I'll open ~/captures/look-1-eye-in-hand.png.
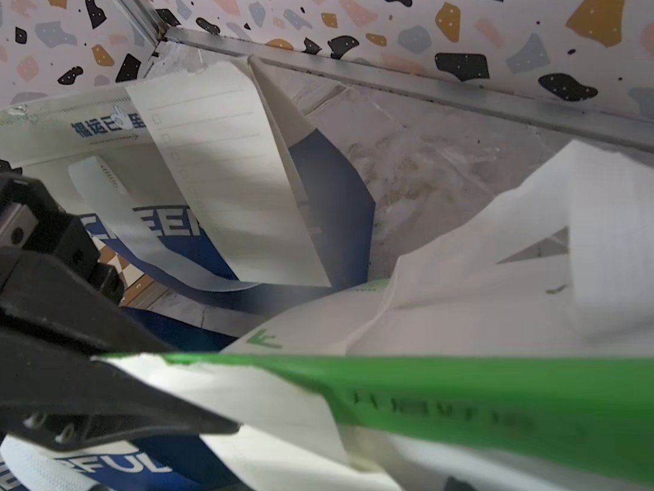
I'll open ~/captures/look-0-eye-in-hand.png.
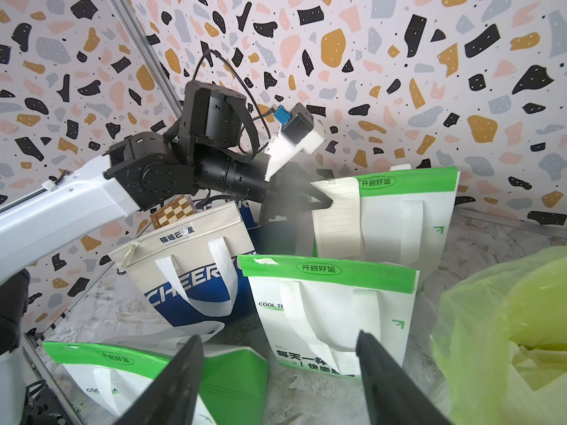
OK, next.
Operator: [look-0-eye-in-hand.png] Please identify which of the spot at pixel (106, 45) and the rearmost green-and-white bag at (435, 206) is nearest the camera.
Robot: the rearmost green-and-white bag at (435, 206)
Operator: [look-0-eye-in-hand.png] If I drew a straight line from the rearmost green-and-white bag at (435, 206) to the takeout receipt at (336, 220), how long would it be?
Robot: 14.4 centimetres
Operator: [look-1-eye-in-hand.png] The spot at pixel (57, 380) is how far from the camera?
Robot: 10.1 centimetres
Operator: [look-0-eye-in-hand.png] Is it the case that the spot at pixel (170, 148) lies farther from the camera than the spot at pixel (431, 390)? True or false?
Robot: false
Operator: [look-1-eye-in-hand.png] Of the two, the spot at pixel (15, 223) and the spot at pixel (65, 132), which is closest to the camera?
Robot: the spot at pixel (15, 223)
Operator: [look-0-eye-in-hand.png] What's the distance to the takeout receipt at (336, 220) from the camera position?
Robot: 37.9 centimetres
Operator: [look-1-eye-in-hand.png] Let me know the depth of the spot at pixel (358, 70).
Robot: 51.6 centimetres
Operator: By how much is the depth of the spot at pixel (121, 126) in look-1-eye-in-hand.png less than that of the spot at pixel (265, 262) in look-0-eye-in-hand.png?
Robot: 6.3 centimetres
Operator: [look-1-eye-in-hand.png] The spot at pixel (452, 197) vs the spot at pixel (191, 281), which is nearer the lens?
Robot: the spot at pixel (191, 281)
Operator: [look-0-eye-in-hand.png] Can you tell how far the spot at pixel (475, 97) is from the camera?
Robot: 42.3 centimetres
